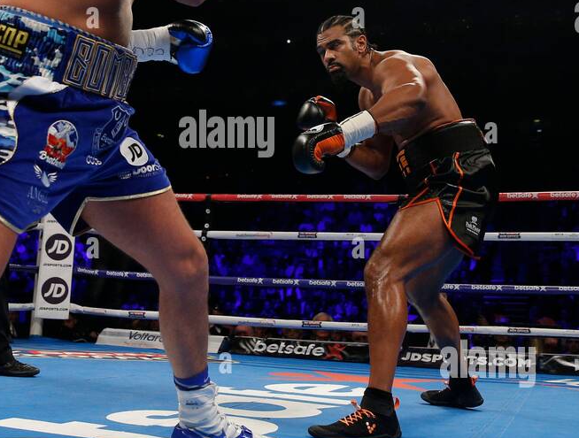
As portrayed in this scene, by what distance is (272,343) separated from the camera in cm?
507

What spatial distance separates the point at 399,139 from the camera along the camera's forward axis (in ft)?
9.47

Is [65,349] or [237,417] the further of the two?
[65,349]

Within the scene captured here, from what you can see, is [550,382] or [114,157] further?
[550,382]

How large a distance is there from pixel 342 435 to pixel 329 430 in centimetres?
4

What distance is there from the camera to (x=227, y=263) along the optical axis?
1035cm

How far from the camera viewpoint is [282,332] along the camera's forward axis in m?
8.28

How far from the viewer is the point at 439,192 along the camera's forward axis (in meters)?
2.64

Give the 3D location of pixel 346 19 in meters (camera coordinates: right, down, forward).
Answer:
(0.22, -0.77, 2.83)

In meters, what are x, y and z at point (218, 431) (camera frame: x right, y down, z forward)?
(-0.17, 0.50, 1.77)

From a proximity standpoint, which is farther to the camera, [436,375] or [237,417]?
[436,375]

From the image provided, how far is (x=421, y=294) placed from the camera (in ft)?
9.34

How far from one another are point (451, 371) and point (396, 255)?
65 centimetres

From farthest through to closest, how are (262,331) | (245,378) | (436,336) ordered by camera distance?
(262,331), (245,378), (436,336)

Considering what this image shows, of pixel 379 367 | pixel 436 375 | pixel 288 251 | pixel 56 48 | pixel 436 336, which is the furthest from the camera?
pixel 288 251

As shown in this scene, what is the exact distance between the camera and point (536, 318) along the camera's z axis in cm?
902

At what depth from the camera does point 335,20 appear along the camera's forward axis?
2819 mm

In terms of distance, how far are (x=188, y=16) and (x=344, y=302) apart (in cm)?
463

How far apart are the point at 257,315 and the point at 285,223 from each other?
179 cm

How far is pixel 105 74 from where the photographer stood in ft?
4.92

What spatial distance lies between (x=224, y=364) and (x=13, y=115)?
3.07m

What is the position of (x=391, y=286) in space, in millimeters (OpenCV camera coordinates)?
(322, 212, 2407)

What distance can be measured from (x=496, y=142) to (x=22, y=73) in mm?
9693
